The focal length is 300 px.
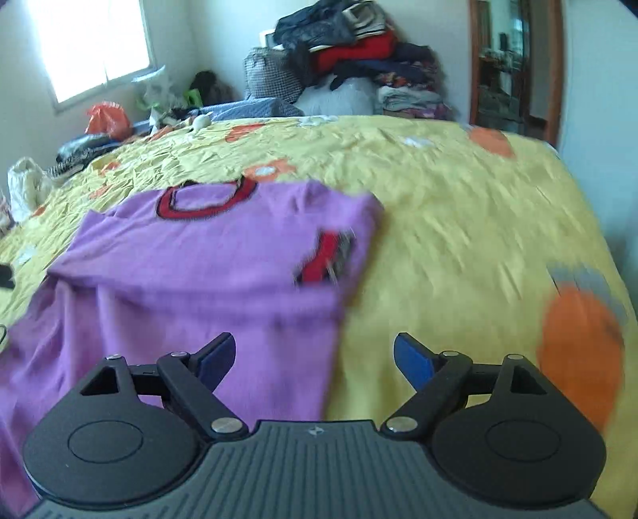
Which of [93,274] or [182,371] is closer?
[182,371]

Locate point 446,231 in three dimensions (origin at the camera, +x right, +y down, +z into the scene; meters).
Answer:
(0.130, -0.039, 0.274)

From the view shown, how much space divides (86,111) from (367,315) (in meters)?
2.815

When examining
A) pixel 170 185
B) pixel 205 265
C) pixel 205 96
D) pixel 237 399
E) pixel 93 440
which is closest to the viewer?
pixel 93 440

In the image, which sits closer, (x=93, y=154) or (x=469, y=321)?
(x=469, y=321)

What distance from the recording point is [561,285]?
20.1cm

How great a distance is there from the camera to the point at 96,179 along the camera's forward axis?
0.659 meters

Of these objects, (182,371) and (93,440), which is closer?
(93,440)

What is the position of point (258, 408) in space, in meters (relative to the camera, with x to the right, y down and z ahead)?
(-0.034, 0.082, 0.162)

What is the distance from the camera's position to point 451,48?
1.578 m

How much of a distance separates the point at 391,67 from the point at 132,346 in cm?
203.1

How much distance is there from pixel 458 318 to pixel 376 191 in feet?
0.675

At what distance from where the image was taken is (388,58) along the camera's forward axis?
154.8cm

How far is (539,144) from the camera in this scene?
0.451m

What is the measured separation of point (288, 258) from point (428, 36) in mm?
2333

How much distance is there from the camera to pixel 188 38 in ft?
7.342

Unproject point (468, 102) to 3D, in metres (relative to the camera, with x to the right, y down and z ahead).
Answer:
(1.178, -1.301, 1.812)

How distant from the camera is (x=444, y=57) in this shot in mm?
1647

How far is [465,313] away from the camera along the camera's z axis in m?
0.201

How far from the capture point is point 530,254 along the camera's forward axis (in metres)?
0.236

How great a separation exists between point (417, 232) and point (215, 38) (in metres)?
3.264

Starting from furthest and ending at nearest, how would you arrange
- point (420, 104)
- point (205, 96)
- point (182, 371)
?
point (205, 96) → point (420, 104) → point (182, 371)

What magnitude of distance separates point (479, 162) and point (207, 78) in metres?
3.096
